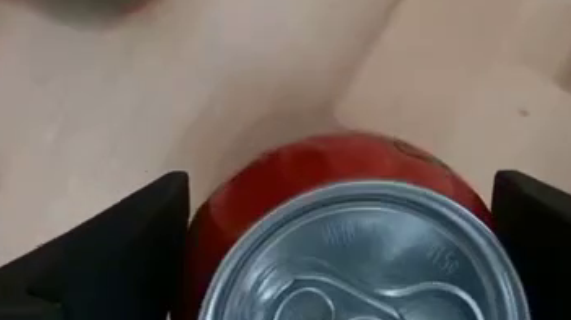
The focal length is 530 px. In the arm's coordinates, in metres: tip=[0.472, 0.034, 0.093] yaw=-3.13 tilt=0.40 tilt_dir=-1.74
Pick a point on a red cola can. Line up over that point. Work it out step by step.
Red cola can: pixel (344, 276)
Spot straight below the gripper: (348, 189)
Gap right in the image ≈ -0.005 m
Gap up in the image ≈ -0.010 m
Image right, in the arm's axes = (cos(yaw), sin(yaw)) = (cos(-3.13), sin(-3.13)) = (-1.000, -0.012)
Image up, in the arm's axes = (-sin(yaw), cos(yaw)) = (0.012, -1.000)
Move = gap right · image right + gap up · image up = -0.005 · (-1.000, -0.012) + (-0.010) · (0.012, -1.000) = (0.005, 0.010) m
New position = tip + move = (0.472, 0.034) + (0.005, 0.010) = (0.477, 0.044) m
Length of the move = √(0.005² + 0.010²) = 0.011 m
Lined up before the move (within 0.02 m)? 0.011 < 0.02, so yes
